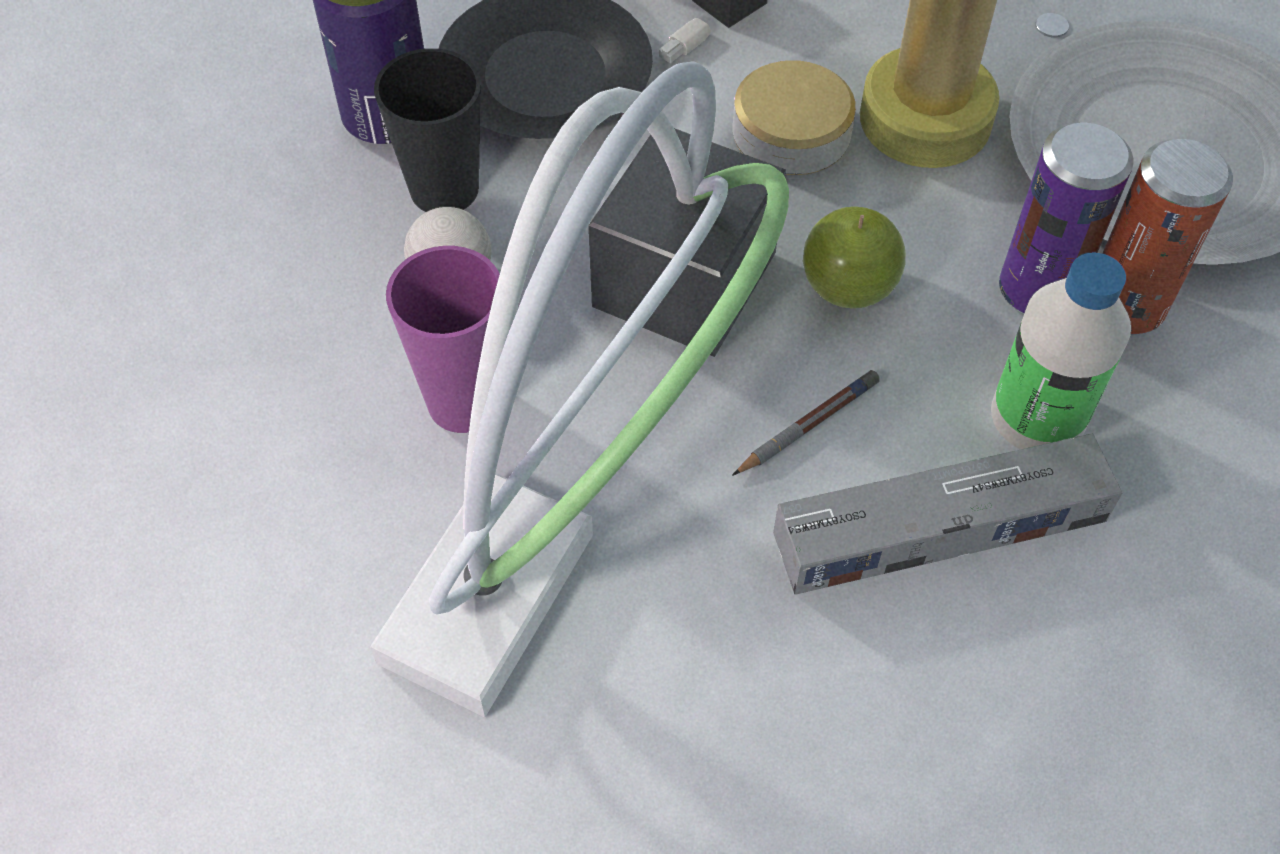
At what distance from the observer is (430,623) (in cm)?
81.7

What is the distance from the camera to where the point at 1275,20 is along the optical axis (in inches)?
44.03

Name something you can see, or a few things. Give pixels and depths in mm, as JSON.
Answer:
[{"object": "pen", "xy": [810, 421], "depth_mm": 911}, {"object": "coin", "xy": [1052, 25], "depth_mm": 1112}]

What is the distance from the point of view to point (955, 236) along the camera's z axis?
39.50 inches

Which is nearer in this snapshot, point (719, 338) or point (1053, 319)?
point (719, 338)

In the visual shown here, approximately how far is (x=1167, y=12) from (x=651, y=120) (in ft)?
2.029

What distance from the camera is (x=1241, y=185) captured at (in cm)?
102.3

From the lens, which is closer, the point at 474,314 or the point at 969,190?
the point at 474,314

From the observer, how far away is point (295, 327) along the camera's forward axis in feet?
3.153

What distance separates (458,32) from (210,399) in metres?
0.345

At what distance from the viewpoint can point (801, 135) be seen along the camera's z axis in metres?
1.006

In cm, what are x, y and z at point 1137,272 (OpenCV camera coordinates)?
(30.7, -9.5, 90.6)

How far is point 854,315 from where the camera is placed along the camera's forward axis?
967mm

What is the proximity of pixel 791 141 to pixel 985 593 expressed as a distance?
1.122 feet

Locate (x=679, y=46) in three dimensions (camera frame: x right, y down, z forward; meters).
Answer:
(0.029, -0.282, 1.088)

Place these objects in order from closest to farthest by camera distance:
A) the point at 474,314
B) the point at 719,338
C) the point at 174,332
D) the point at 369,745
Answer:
1. the point at 719,338
2. the point at 369,745
3. the point at 474,314
4. the point at 174,332

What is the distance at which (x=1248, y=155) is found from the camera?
1038 mm

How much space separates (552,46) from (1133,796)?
66.1 centimetres
